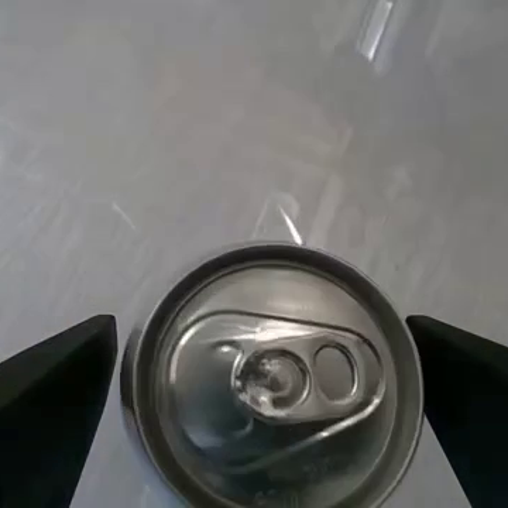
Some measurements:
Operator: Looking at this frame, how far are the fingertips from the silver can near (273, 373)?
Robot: 1.7 centimeters
